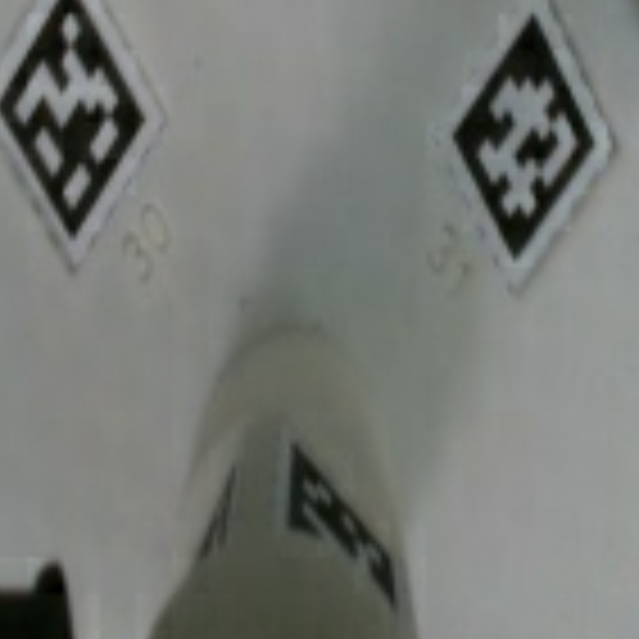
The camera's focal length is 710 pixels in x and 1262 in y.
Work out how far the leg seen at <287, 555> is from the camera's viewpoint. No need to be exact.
0.09 metres.
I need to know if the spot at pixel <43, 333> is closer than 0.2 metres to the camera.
Yes.
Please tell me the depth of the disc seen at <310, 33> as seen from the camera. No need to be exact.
0.14 metres.
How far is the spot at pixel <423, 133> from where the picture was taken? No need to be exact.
0.14 metres.
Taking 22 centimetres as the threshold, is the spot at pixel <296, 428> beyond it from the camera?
No.
